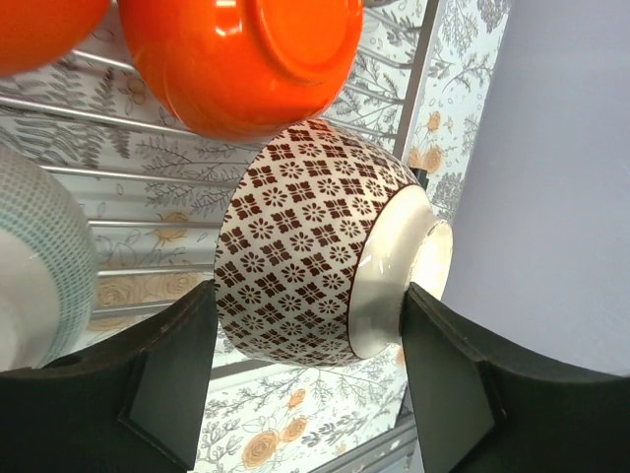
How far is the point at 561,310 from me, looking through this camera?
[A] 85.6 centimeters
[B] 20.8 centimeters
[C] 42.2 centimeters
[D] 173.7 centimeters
C
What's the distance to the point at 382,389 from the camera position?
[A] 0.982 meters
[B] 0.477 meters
B
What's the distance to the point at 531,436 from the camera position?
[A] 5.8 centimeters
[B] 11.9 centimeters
A
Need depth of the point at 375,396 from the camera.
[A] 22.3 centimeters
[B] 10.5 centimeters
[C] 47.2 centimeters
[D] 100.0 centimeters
C
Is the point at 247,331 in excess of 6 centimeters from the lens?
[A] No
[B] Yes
B
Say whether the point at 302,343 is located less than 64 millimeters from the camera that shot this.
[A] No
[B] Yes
A
